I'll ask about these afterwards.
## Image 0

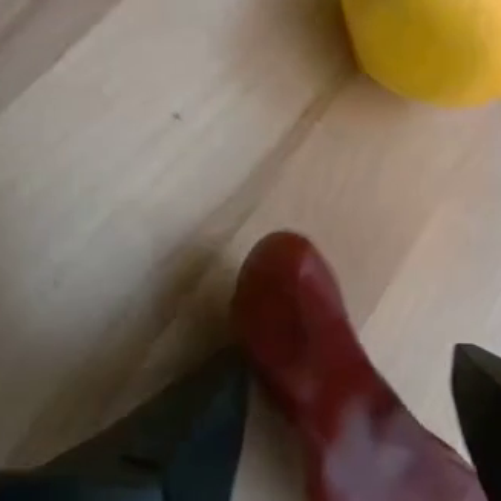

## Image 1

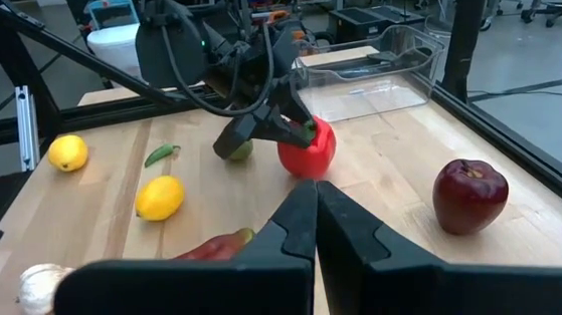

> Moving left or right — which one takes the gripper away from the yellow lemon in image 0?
Left.
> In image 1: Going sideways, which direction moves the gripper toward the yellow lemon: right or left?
Left.
